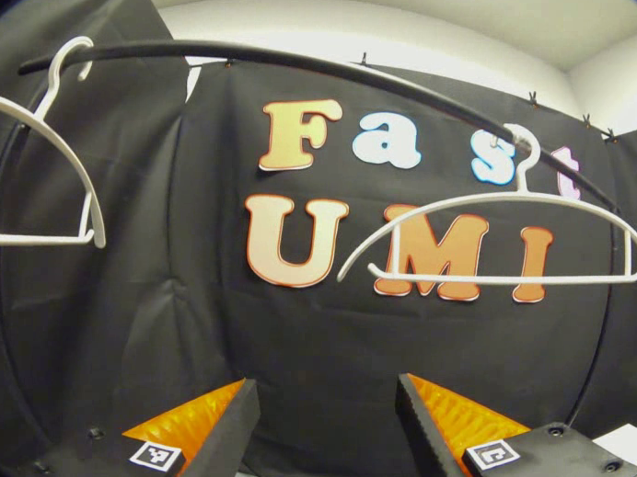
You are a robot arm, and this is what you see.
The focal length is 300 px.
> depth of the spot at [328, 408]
Approx. 82.4 centimeters.
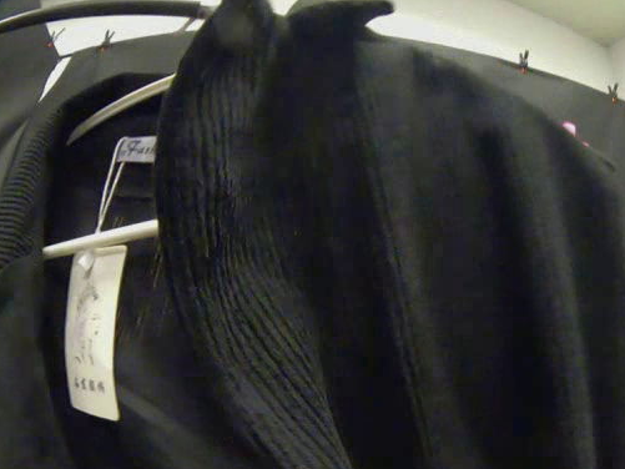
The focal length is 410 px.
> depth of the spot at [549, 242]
Approx. 11.1 centimeters.
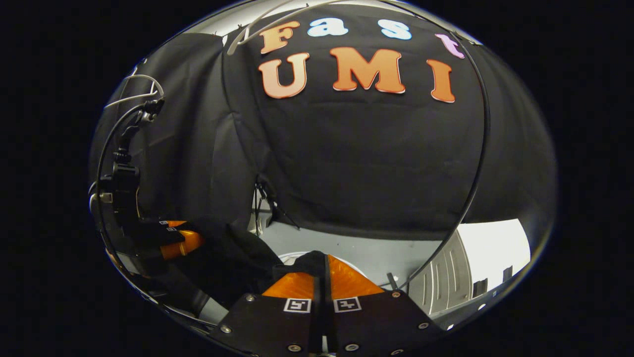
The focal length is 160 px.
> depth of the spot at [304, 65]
Approx. 69.1 centimeters.
